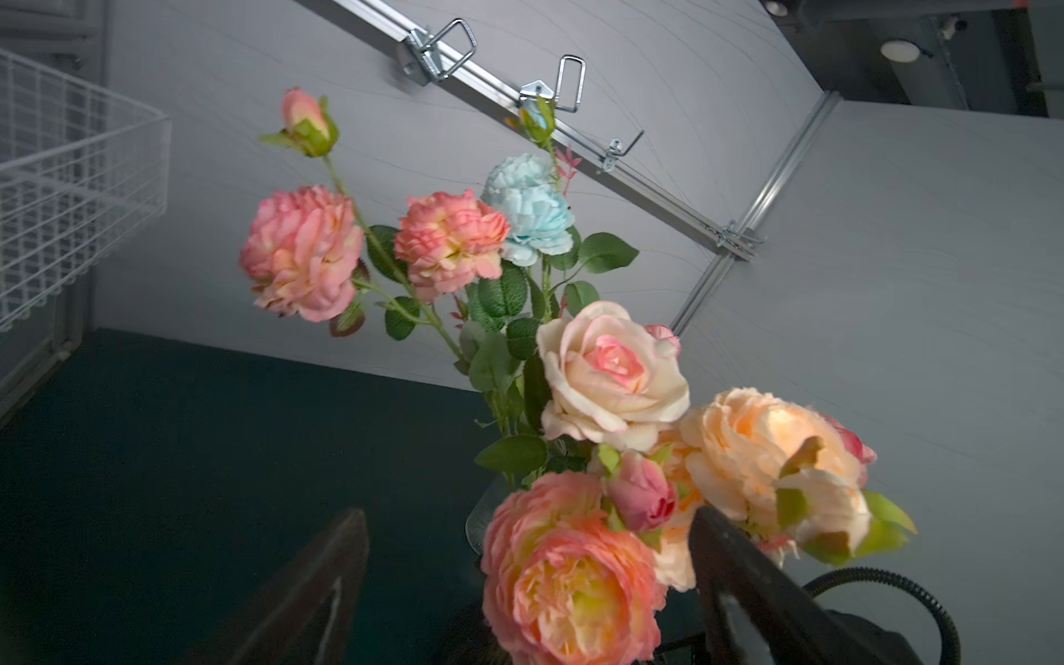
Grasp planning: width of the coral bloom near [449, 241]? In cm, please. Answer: roughly 7.3 centimeters
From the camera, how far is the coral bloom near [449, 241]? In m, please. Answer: roughly 0.224 meters
